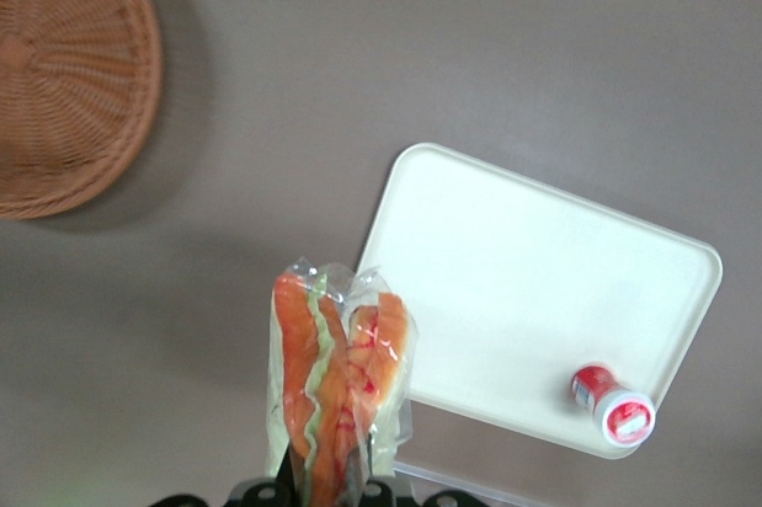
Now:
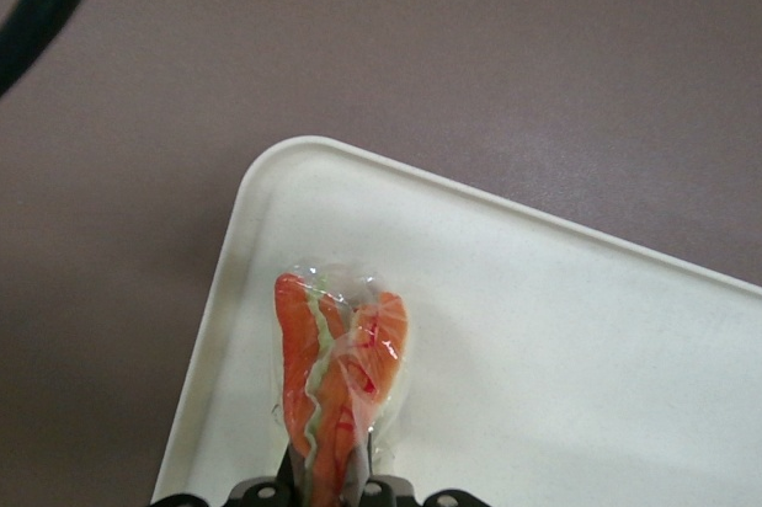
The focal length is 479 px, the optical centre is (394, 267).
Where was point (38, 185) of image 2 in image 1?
[293, 167]
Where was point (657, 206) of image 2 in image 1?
[576, 180]
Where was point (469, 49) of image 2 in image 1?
[496, 109]
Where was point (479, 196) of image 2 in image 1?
[498, 175]
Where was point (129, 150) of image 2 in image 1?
[338, 152]
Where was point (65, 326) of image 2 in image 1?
[302, 235]
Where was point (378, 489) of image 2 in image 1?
on the gripper
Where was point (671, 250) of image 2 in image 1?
[582, 200]
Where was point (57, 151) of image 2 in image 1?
[303, 152]
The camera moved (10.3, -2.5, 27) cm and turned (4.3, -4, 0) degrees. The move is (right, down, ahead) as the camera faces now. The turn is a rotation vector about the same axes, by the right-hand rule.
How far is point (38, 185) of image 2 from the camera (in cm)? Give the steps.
Match in image 1: (293, 167)
Lens distortion: small
Without the rotation = (293, 167) rotated by (-4.3, 4, 0) degrees = (329, 205)
Parallax in x = 329 - 38 = 291 px
Pixels from centre = 329 - 394 = -65 px
Depth = (focal length * move right - pixels from centre * move ahead) / parallax = (479 * 10.3 - (-65) * 27) / 291 = (4933.7 - (-1755)) / 291 = 6688.7 / 291 = 23.0 cm
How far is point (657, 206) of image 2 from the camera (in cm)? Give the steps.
Match in image 1: (576, 180)
Lens distortion: small
Without the rotation = (576, 180) rotated by (-4.3, 4, 0) degrees = (613, 215)
Parallax in x = 613 - 657 = -44 px
Pixels from centre = 613 - 394 = 219 px
Depth = (focal length * move right - pixels from centre * move ahead) / parallax = (479 * 10.3 - 219 * 27) / (-44) = (4933.7 - 5913) / (-44) = -979.3 / (-44) = 22.3 cm
